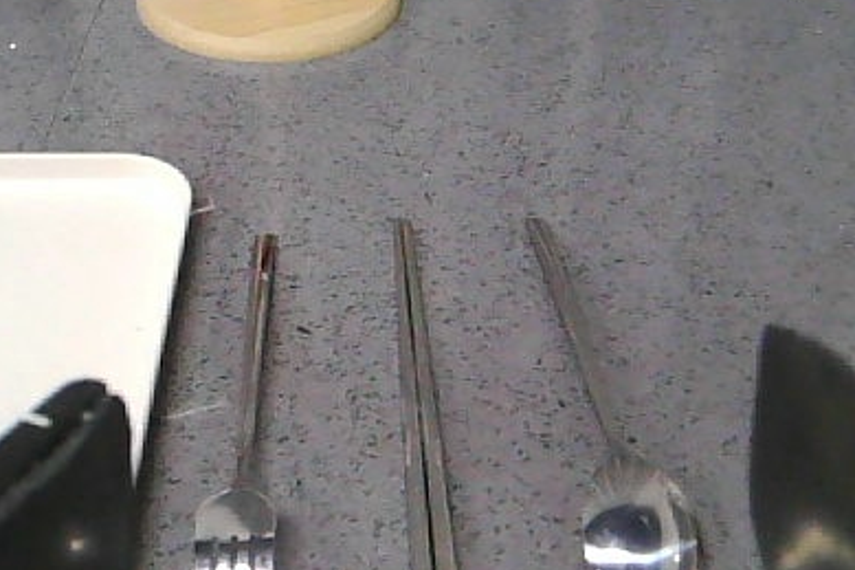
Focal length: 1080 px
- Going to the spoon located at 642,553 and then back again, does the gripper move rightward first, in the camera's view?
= yes
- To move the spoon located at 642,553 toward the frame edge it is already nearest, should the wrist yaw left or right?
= left
